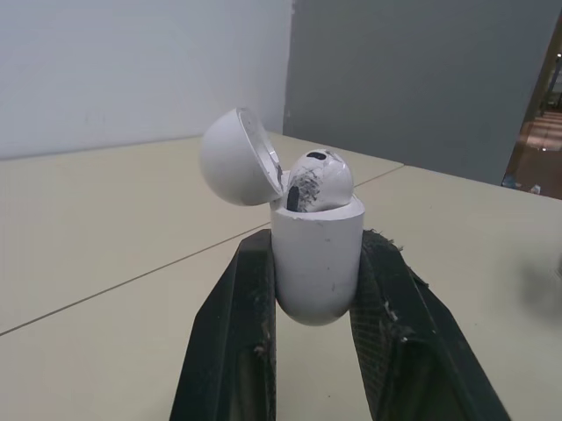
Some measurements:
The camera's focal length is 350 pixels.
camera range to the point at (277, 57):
85.0 cm
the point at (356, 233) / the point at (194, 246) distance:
25.4 cm
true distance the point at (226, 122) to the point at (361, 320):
5.1 cm
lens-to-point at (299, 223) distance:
6.9 cm
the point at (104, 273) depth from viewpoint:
25.9 cm
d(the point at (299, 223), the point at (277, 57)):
86.9 cm
